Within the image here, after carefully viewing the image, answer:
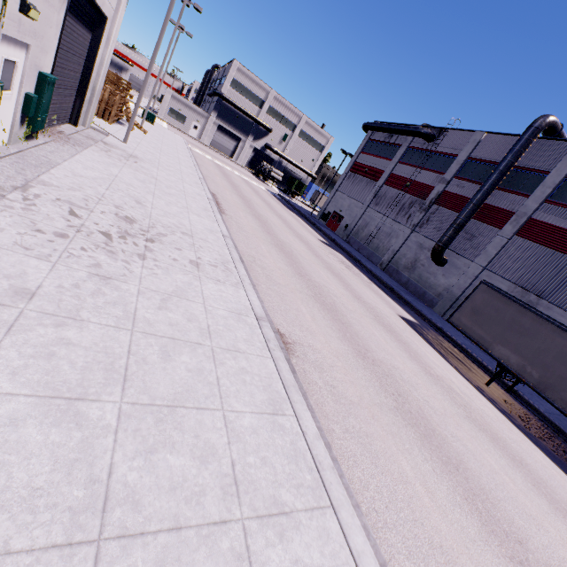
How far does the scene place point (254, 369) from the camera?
16.0 feet

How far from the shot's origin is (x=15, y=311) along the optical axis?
3.43m

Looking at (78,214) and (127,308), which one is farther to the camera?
(78,214)

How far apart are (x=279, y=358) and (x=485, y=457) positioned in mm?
6217

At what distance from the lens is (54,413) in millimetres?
2736

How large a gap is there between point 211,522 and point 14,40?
384 inches

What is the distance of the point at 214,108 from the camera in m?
52.8

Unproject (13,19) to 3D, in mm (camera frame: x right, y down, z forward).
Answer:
(-5453, -5345, 5730)

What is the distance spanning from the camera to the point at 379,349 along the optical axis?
9.84 m

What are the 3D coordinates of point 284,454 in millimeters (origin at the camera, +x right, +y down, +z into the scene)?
(17, 2257, 3732)

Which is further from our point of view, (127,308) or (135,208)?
(135,208)

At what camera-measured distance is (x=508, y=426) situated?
33.2 feet

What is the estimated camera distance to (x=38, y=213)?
5.44 meters

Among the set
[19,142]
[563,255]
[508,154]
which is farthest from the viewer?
[508,154]

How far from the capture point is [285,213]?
2914 cm

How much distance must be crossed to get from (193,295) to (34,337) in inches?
111

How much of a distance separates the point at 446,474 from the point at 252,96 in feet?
207

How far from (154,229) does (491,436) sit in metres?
11.6

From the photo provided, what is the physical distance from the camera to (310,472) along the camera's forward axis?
3.71 metres

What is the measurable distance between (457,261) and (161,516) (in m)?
26.7

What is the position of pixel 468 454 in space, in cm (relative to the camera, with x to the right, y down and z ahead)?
(448, 415, 687)

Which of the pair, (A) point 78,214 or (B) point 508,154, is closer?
(A) point 78,214

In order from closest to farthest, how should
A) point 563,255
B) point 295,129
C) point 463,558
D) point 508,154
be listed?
point 463,558 → point 563,255 → point 508,154 → point 295,129
